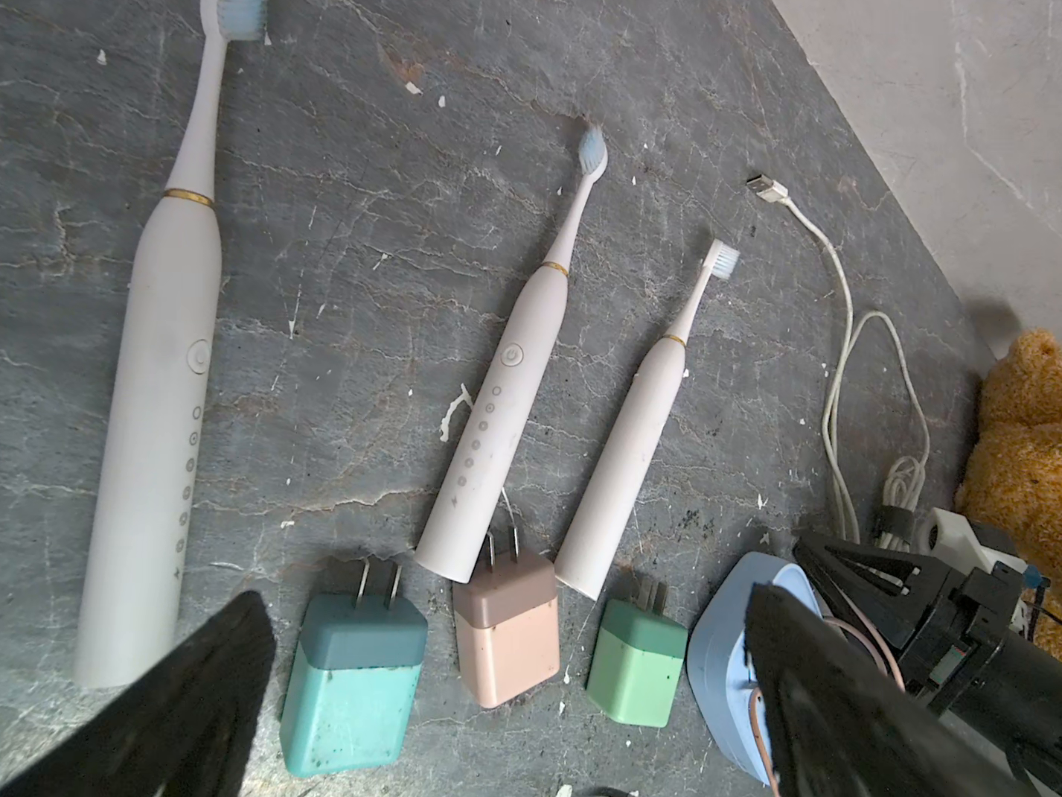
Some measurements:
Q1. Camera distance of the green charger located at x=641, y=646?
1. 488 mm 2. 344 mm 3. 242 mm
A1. 3

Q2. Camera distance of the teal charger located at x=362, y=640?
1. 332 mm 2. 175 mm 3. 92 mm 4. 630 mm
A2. 2

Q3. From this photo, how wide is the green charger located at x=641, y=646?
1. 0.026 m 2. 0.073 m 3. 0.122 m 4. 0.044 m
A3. 4

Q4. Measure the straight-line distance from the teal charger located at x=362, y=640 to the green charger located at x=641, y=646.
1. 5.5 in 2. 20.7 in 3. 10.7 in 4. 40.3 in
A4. 1

